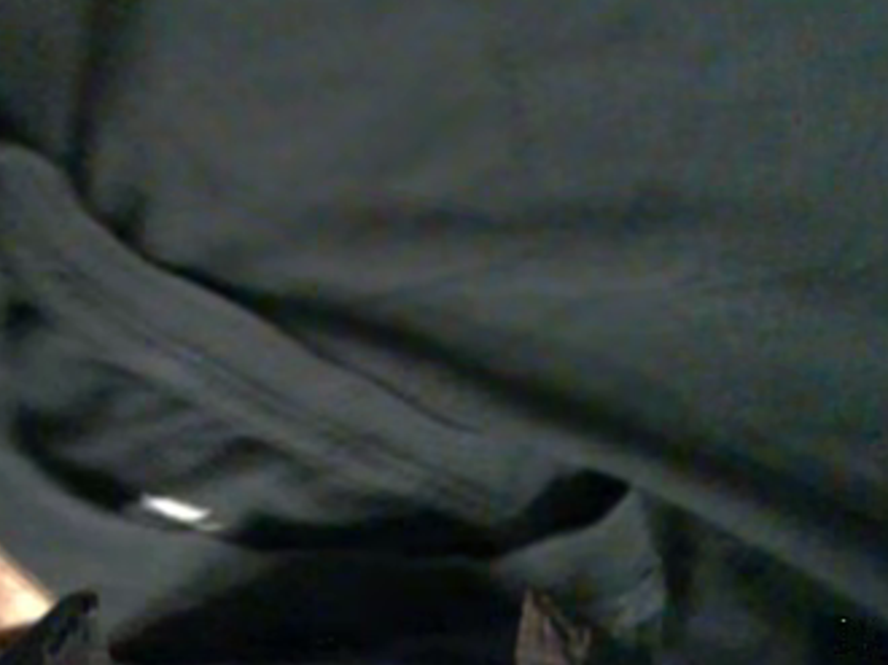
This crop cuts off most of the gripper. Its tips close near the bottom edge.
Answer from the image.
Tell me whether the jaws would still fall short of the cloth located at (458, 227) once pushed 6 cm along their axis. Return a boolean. True
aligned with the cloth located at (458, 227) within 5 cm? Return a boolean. True
